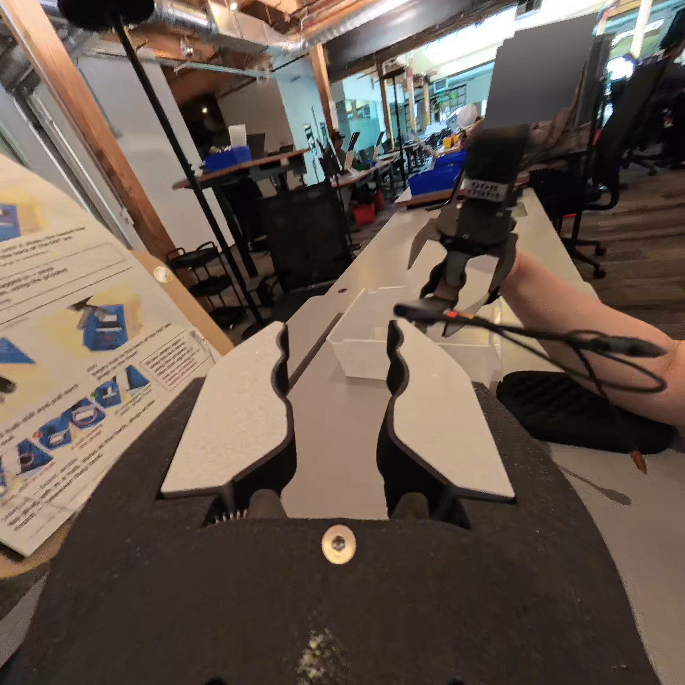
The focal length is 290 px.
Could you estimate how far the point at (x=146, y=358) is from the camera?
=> 382 mm
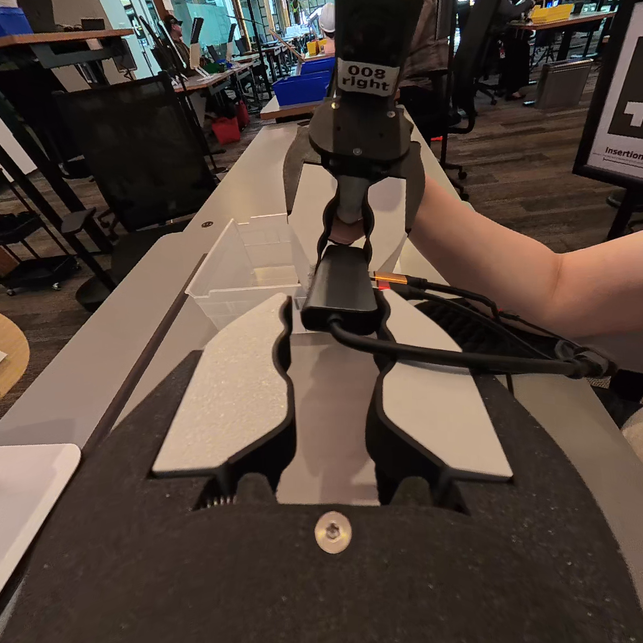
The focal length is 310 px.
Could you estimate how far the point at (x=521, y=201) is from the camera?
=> 1983 mm
